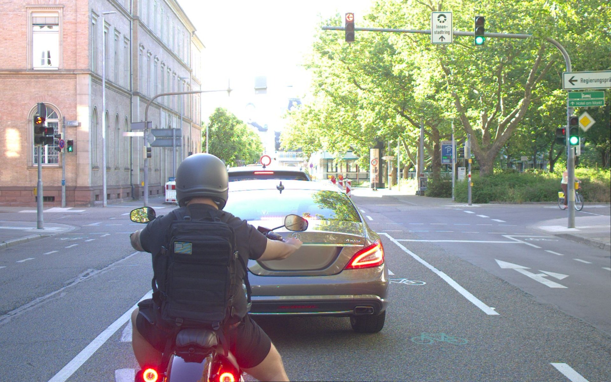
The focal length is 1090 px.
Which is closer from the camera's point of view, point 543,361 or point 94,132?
point 543,361

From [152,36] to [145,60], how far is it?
2.58 metres

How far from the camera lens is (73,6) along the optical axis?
48227 mm

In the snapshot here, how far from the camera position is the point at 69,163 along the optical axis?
1913 inches

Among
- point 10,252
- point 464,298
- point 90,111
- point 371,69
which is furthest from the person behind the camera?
point 371,69

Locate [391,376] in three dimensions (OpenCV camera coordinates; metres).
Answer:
(0.66, 1.41, 8.20)

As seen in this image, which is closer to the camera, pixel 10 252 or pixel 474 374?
pixel 474 374

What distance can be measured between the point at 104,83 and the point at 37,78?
120 inches

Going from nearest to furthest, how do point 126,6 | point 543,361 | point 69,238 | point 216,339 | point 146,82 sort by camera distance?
point 216,339, point 543,361, point 69,238, point 126,6, point 146,82

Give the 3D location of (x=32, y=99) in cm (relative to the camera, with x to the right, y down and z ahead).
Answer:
(-1204, -384, 4838)

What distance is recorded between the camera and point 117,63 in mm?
53820

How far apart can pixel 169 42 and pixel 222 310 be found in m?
67.1

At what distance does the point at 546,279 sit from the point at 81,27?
35.8m

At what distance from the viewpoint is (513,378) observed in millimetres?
8195

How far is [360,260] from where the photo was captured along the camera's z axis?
352 inches

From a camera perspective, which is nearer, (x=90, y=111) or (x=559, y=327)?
(x=559, y=327)

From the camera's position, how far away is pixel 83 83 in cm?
4835

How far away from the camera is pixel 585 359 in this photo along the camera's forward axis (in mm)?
9067

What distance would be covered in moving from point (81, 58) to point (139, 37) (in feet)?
39.8

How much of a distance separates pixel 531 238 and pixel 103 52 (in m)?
29.4

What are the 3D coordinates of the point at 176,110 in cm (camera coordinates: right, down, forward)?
(-862, -513, 7397)

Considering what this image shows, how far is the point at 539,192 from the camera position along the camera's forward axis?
5305cm

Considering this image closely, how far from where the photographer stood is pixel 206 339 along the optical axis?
4889 millimetres
